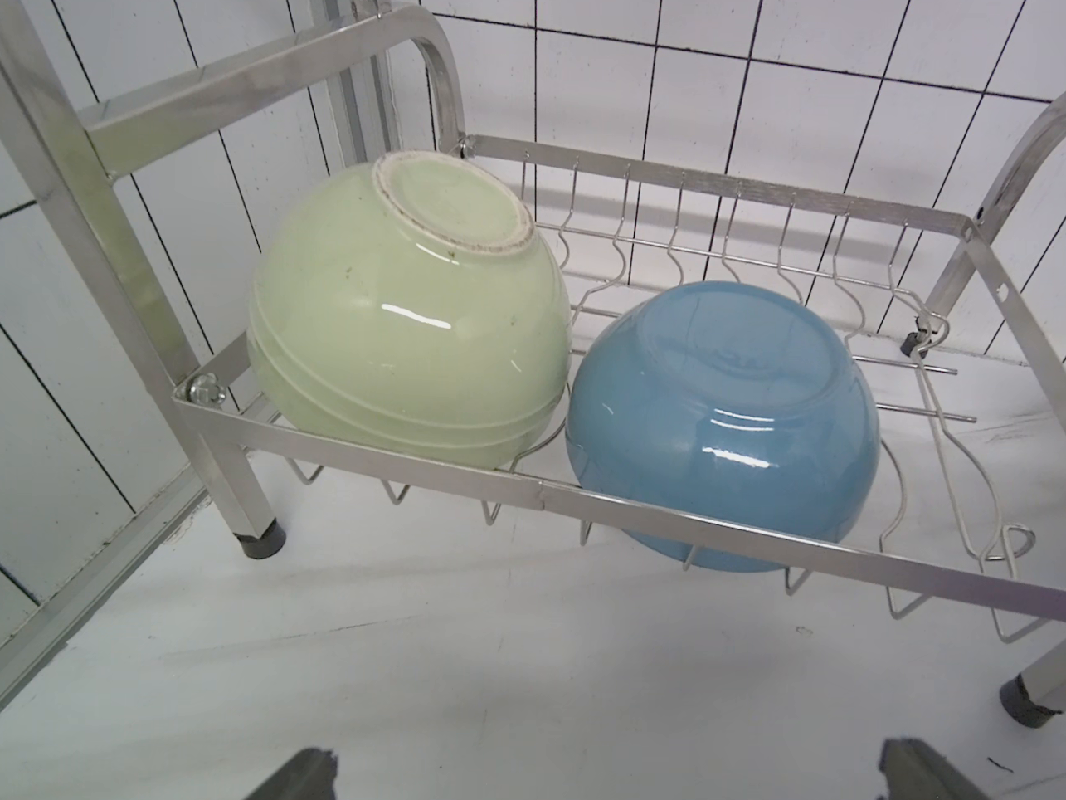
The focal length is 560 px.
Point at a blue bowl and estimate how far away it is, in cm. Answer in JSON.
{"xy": [720, 407], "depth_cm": 16.3}
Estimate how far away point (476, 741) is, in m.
0.184
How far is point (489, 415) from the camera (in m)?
0.172
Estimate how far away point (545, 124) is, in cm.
36.5
